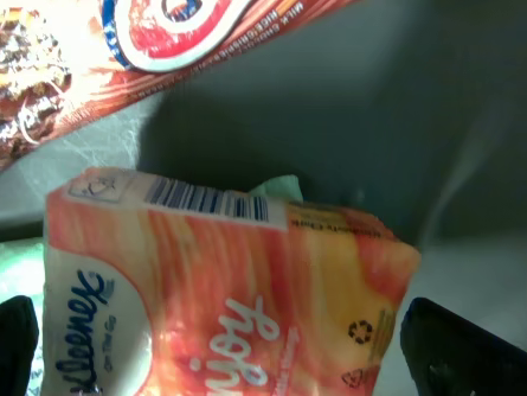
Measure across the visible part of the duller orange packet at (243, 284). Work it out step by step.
Actual size ≈ 7.2 cm
Endpoints: (47, 281), (406, 287)
Apparent size = sqrt((406 - 47)^2 + (287 - 281)^2) = 359 px
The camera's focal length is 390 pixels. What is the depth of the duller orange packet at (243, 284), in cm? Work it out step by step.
Distance = focal length * actual size / apparent size = 390 * 7.2 / 359 = 7.8 cm
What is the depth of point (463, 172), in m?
0.105
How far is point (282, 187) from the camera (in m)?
0.103
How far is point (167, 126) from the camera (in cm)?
10.9
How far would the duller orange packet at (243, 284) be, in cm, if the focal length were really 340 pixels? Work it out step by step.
Distance = focal length * actual size / apparent size = 340 * 7.2 / 359 = 6.8 cm
